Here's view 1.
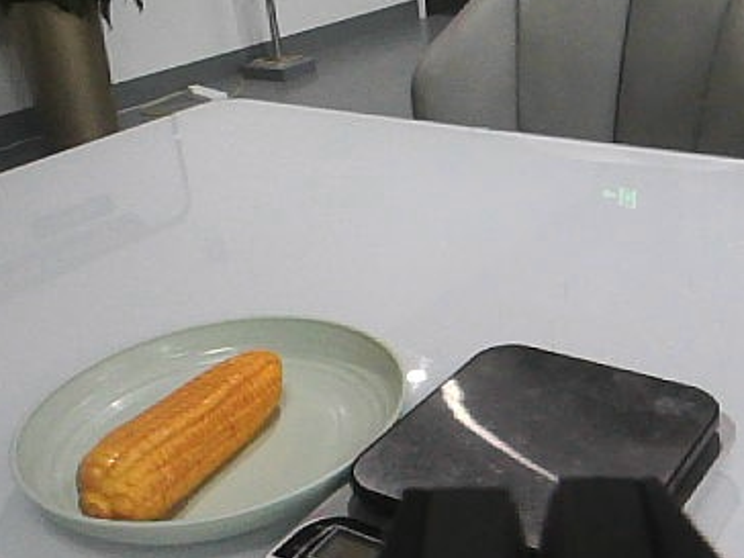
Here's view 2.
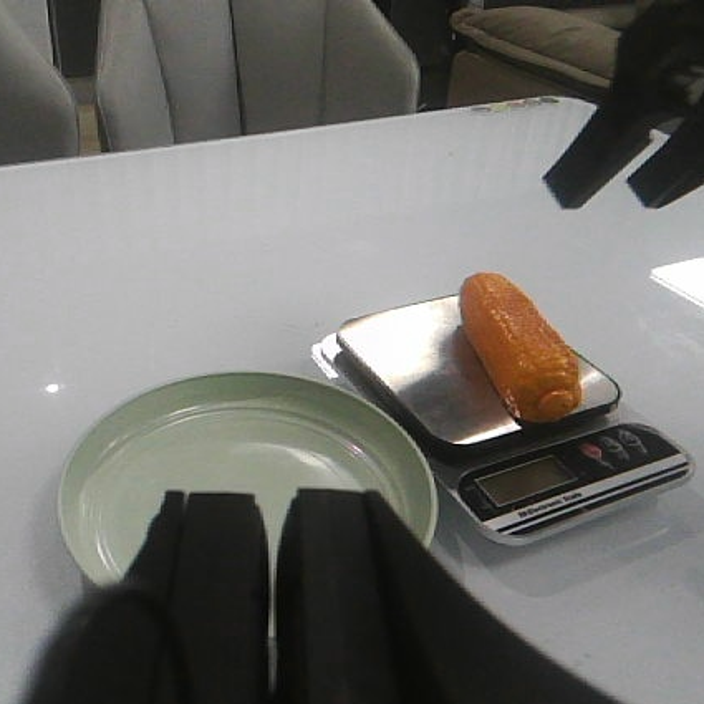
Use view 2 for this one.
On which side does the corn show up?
Right
